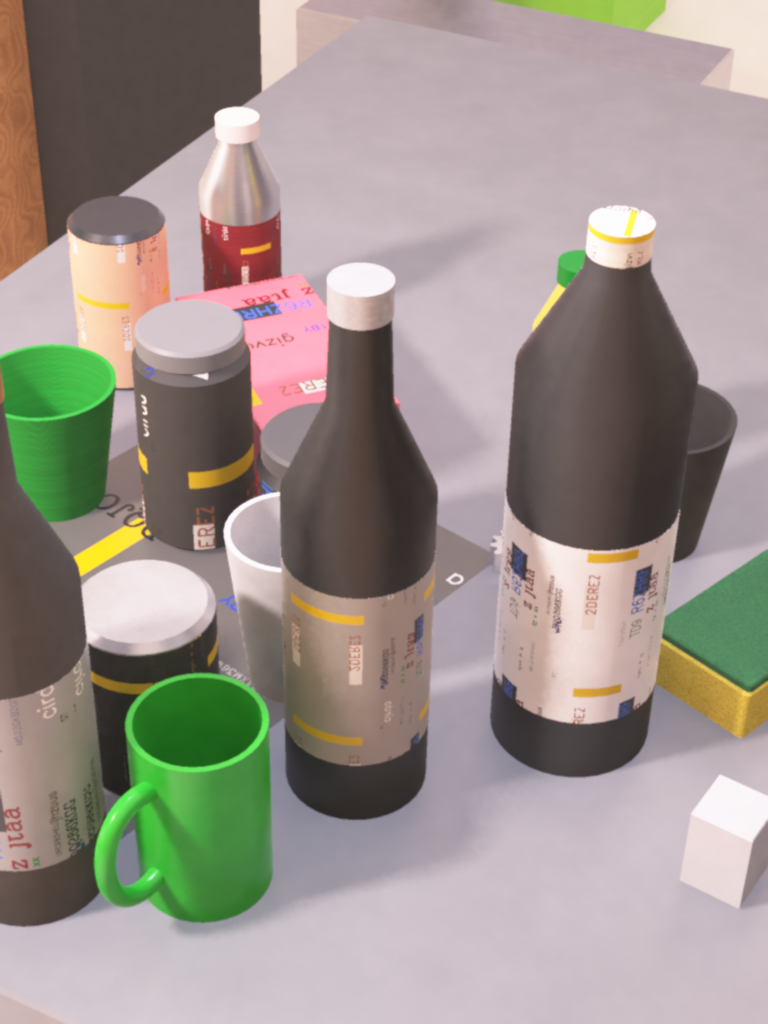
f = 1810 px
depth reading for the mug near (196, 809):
84.3 centimetres
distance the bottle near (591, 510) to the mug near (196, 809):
23.4 centimetres
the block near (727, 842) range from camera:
88.3 centimetres
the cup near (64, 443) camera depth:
110.3 centimetres
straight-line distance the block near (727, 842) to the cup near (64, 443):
47.0 centimetres
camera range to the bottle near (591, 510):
86.8 centimetres
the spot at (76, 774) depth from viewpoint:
84.6 centimetres
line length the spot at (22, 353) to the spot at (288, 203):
41.4 centimetres
